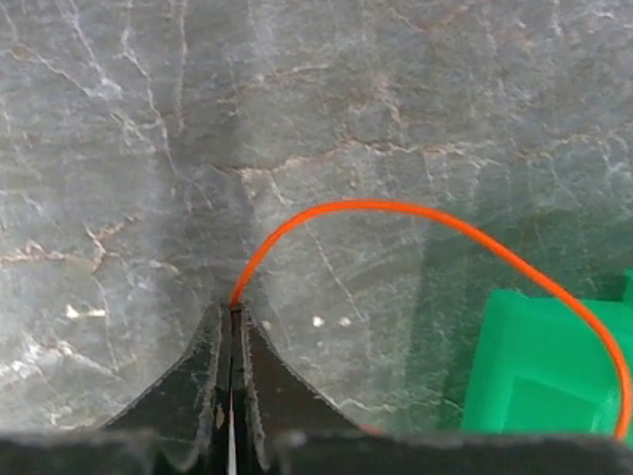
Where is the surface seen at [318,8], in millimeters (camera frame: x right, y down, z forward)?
(0, -50, 138)

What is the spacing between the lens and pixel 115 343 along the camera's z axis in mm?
147

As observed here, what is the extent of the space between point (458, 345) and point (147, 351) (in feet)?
0.272

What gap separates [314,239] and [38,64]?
0.074m

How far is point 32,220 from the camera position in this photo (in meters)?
0.133

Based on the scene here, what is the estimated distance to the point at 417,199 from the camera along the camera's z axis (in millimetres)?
157

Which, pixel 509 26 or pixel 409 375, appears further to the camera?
pixel 409 375

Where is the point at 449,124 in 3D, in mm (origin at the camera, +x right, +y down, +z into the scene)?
(31, -27, 154)

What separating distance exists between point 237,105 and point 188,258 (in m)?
0.037

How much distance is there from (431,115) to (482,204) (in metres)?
0.027

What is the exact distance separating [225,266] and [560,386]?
0.077 m

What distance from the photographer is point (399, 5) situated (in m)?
0.142

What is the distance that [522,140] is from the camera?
0.160 meters

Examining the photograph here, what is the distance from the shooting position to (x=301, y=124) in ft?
0.472

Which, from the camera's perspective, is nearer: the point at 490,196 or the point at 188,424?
the point at 188,424

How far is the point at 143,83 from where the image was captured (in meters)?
0.132

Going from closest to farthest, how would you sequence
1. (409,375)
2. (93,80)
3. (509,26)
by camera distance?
(93,80) < (509,26) < (409,375)

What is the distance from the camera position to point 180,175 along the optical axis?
0.458 ft

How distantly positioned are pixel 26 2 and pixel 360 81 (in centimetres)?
7.4

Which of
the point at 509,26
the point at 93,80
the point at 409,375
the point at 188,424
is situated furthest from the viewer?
the point at 409,375

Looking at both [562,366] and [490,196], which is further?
[490,196]

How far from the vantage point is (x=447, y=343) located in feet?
0.563

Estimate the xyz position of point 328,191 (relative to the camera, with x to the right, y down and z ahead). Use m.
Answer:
(0.002, -0.011, 0.150)
